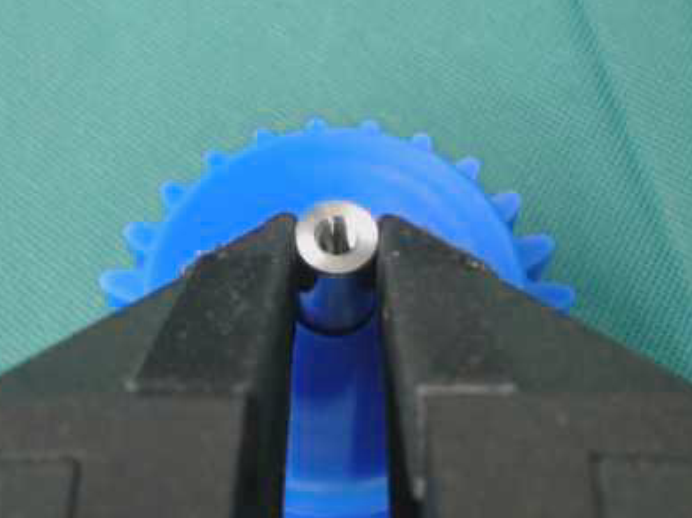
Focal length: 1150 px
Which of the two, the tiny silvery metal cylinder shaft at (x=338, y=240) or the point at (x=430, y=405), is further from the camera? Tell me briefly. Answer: the tiny silvery metal cylinder shaft at (x=338, y=240)
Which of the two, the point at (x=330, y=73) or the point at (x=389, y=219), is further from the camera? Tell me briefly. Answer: the point at (x=330, y=73)
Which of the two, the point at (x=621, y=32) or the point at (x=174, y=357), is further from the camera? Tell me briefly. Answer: the point at (x=621, y=32)
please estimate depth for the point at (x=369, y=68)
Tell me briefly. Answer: Estimated at 9.6 in.
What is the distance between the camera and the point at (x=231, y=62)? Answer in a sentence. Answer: I'd say 9.6 in.
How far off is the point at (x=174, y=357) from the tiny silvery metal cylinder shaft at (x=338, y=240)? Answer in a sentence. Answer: That's roughly 1.9 in.
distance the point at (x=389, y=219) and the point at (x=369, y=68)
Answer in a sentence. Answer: The distance is about 4.0 in.
